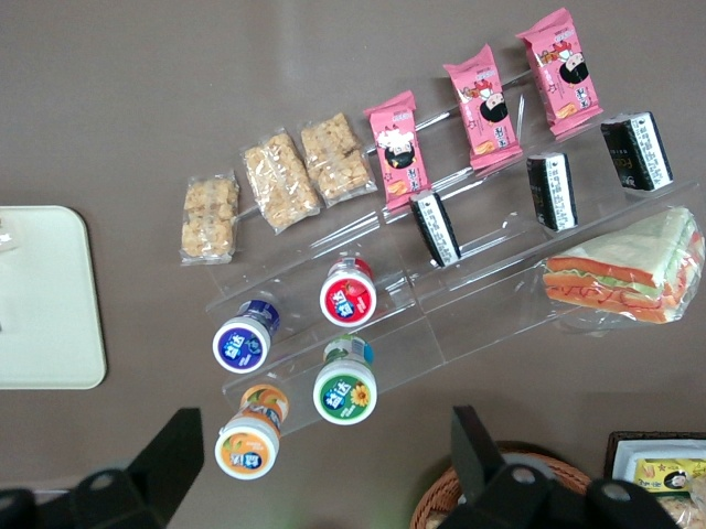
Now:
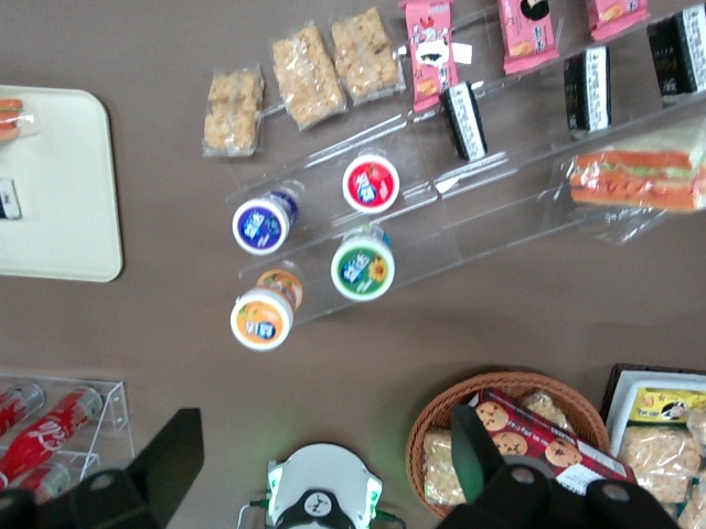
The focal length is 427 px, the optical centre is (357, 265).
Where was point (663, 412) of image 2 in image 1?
[666, 482]
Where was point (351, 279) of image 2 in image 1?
[334, 405]
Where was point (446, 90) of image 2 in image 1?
[415, 199]
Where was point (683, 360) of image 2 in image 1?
[679, 424]
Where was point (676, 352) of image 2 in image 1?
[671, 416]
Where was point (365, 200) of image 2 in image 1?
[344, 315]
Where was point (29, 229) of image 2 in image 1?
[8, 341]
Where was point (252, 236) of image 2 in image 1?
[233, 356]
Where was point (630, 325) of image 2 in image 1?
[621, 393]
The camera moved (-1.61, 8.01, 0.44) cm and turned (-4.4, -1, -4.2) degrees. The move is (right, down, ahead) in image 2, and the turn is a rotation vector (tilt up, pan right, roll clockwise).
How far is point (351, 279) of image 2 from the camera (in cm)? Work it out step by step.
Same point in image 1: (334, 405)
Lens distortion: small
Without the rotation = (334, 405) rotated by (4.4, 1, 4.2) degrees = (333, 368)
Disparity in y = 368 − 279 = 89 px
Pixels from centre = 368 − 265 = 103 px
Depth = (focal length × move down − pixels from centre × move ahead) / disparity = (427 × 8.01 − 103 × 0.44) / 89 = (3420.27 − 45.32) / 89 = 3374.95 / 89 = 37.9 cm
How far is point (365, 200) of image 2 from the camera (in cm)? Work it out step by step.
Same point in image 1: (344, 315)
Lens distortion: small
Without the rotation = (344, 315) rotated by (4.4, 1, 4.2) degrees = (349, 281)
Disparity in y = 281 − 200 = 81 px
Pixels from centre = 281 − 265 = 16 px
Depth = (focal length × move down − pixels from centre × move ahead) / disparity = (427 × 8.01 − 16 × 0.44) / 81 = (3420.27 − 7.04) / 81 = 3413.23 / 81 = 42.1 cm
